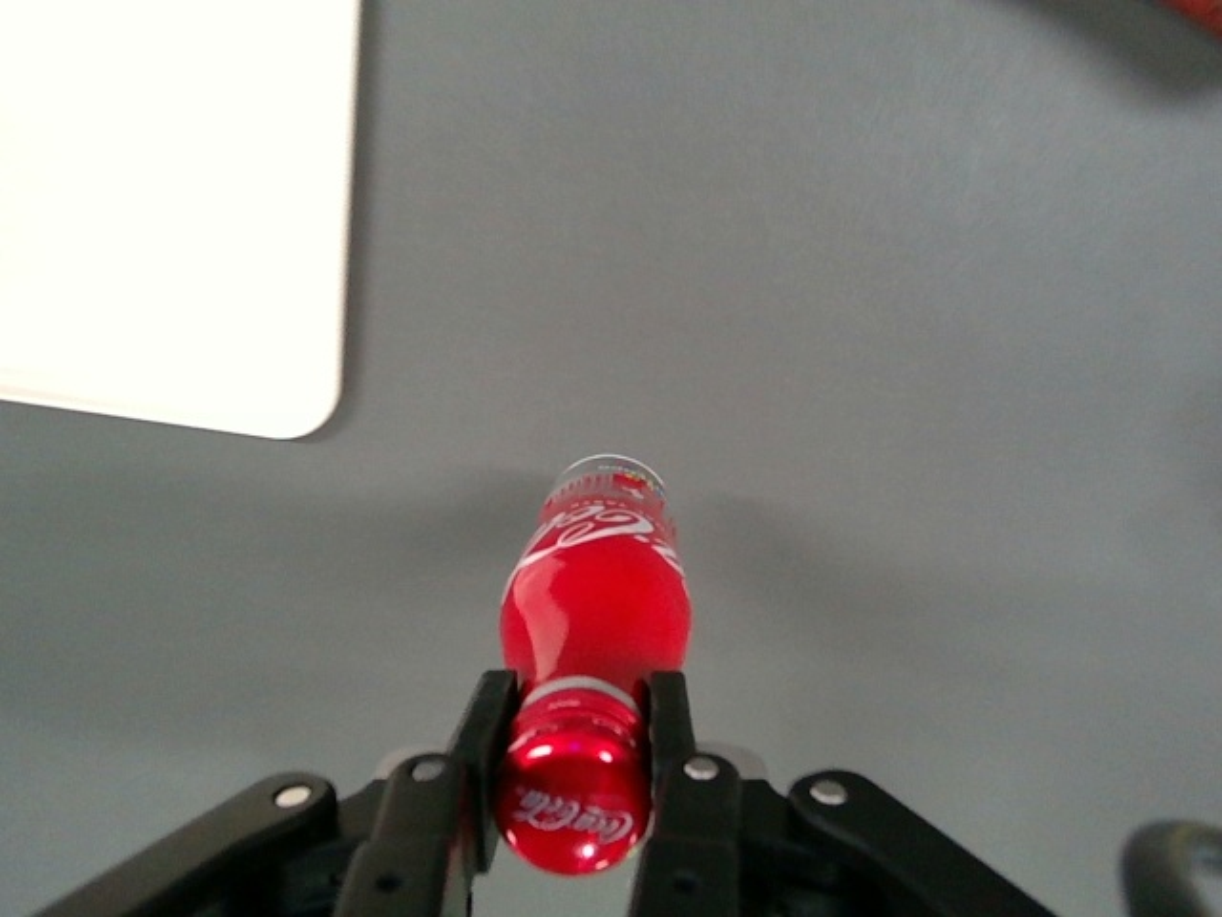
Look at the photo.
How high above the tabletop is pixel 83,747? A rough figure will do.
0.00m.
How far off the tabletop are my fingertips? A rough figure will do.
0.27m.
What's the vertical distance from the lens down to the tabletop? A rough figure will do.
0.41m.
